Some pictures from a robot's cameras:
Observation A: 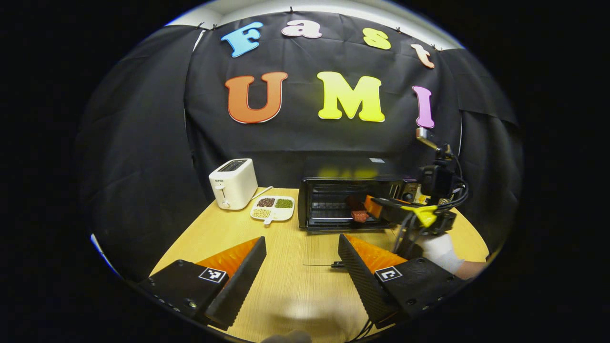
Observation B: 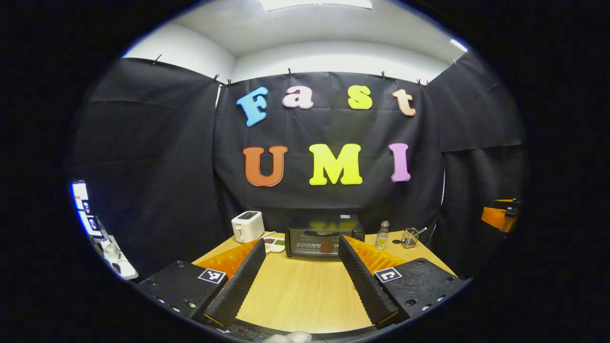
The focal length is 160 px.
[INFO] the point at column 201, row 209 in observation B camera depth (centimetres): 85.3
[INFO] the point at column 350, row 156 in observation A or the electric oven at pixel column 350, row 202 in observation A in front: electric oven at pixel column 350, row 202 in observation A
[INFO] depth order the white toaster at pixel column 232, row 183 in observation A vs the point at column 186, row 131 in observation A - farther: point at column 186, row 131 in observation A
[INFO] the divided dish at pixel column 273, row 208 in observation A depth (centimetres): 54.1
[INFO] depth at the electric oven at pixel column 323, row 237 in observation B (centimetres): 59.6
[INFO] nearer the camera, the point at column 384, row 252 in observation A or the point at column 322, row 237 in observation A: point at column 384, row 252 in observation A
